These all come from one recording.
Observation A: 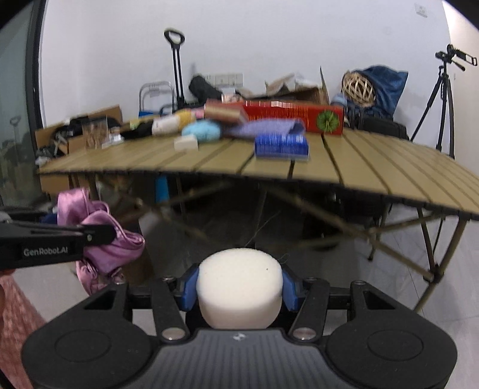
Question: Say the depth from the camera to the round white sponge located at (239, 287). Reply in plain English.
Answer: Measured from the camera, the round white sponge located at (239, 287) is 11.1 cm away.

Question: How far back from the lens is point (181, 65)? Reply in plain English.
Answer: The z-distance from the camera to point (181, 65) is 119.1 cm.

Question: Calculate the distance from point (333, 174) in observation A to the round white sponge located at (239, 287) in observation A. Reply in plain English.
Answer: The distance separating point (333, 174) in observation A and the round white sponge located at (239, 287) in observation A is roughly 19.6 cm.

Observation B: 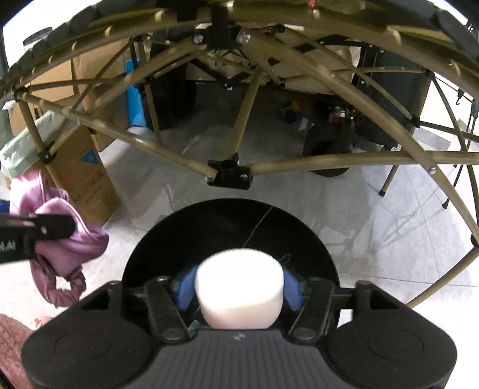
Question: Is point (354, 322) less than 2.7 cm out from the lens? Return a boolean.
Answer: False

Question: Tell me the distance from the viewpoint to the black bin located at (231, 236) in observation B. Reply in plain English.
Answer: As far as I can tell, the black bin located at (231, 236) in observation B is 30.7 cm from the camera.

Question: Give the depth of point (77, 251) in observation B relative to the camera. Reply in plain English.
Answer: Measured from the camera, point (77, 251) in observation B is 14.2 cm away.

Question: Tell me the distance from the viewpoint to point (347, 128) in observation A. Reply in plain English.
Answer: The estimated depth of point (347, 128) in observation A from the camera is 65.2 cm.

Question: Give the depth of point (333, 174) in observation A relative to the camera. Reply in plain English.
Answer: From where the picture was taken, point (333, 174) in observation A is about 24.8 cm away.

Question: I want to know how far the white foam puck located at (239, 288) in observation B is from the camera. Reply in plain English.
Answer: The distance from the camera to the white foam puck located at (239, 288) in observation B is 11.1 cm.

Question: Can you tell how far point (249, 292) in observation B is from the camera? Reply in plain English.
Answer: Point (249, 292) in observation B appears at a camera distance of 10.9 cm.

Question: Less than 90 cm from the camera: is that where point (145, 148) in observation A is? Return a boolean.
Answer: True

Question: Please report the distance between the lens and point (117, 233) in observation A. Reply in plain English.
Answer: The distance from the camera to point (117, 233) in observation A is 19.3 cm.

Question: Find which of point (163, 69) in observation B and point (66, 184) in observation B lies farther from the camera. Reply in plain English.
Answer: Of point (163, 69) in observation B and point (66, 184) in observation B, the more remote from the camera is point (163, 69) in observation B.

